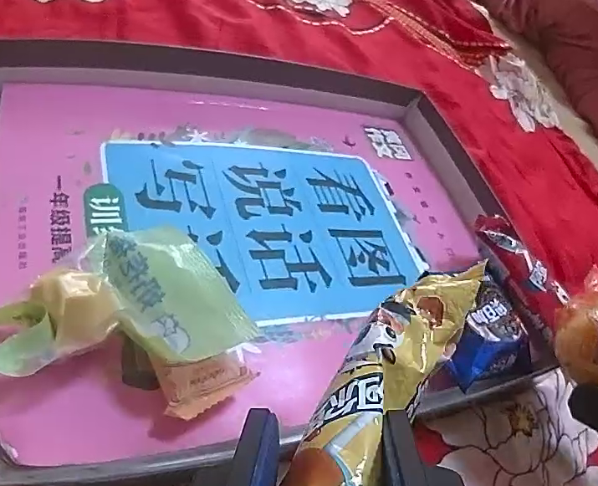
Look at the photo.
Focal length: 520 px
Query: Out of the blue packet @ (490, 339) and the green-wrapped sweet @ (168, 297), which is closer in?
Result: The green-wrapped sweet is nearer the lens.
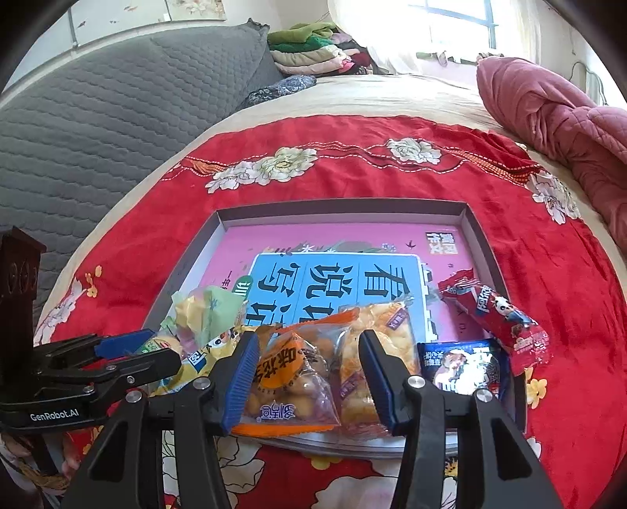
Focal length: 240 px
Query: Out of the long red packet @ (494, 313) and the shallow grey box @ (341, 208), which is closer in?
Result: The long red packet is nearer the lens.
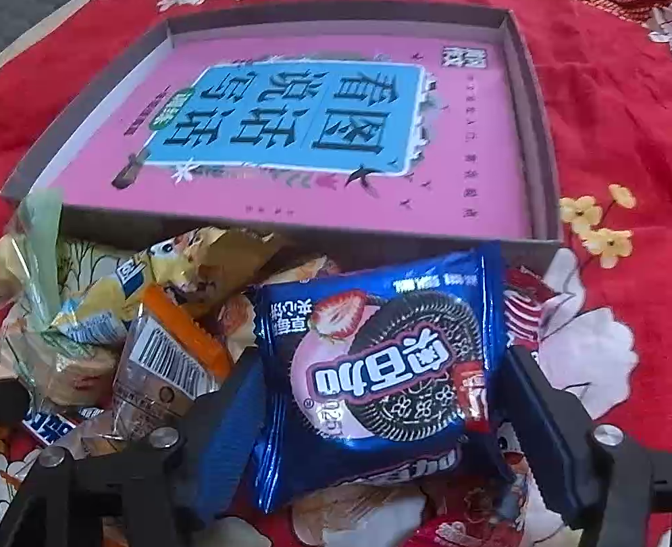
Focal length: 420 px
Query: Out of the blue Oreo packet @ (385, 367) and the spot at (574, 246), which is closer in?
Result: The blue Oreo packet @ (385, 367) is nearer the lens.
